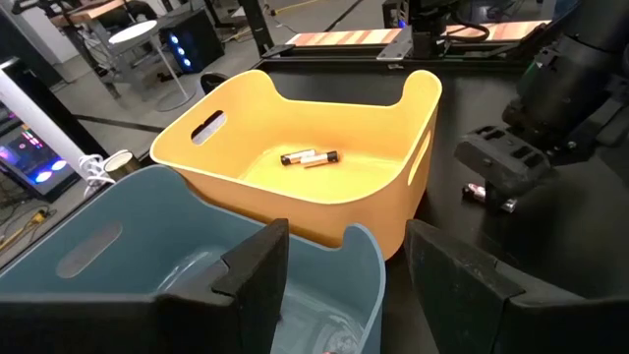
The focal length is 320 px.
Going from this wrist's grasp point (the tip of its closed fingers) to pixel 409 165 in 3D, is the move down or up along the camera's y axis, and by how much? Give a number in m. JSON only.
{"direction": "up", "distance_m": 0.030}

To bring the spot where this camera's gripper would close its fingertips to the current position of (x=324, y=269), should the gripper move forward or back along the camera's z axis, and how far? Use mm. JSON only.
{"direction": "forward", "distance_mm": 139}

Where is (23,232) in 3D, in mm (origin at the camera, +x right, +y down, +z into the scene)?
(-2069, 367, 2213)

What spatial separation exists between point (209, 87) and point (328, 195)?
1.595 feet

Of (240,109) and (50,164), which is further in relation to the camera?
(50,164)

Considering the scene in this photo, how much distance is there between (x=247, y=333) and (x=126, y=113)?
4058 millimetres

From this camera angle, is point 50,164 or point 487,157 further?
point 50,164

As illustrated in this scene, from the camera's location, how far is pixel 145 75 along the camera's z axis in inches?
165.75

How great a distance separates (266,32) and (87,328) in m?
3.828

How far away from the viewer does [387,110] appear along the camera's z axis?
1.162 ft

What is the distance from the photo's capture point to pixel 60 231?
26.7 cm

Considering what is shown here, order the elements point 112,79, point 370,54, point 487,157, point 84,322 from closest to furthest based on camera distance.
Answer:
point 84,322
point 487,157
point 370,54
point 112,79

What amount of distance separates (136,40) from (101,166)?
3221 mm

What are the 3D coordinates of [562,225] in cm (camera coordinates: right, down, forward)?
(22.2, 4.1, 28.5)

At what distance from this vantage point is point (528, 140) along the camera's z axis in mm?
239

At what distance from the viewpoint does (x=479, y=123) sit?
1.370 ft

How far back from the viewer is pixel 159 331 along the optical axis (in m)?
0.036

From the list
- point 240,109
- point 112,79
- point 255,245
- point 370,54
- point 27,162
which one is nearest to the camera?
point 255,245

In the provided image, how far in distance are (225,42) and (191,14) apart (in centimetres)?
79.8

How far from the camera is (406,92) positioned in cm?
32.6

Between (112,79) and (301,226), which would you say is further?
(112,79)

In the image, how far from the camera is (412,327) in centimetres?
25.6

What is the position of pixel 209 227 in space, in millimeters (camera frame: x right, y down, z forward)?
(-111, 49, 330)

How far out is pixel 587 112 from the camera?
8.42 inches

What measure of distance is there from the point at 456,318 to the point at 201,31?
442.7 centimetres

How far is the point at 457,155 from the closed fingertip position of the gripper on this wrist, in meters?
0.154

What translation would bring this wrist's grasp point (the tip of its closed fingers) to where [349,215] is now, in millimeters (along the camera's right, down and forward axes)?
(11, 5, 105)
